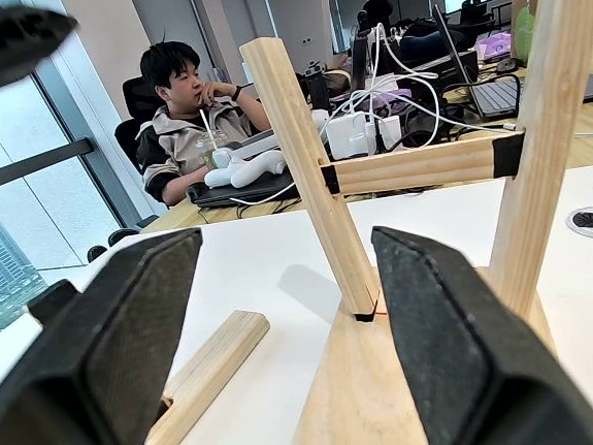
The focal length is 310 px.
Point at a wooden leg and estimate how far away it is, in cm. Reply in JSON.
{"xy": [200, 380], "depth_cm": 24.0}
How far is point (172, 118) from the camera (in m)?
1.20
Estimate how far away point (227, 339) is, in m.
0.27
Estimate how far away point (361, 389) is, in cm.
18.9
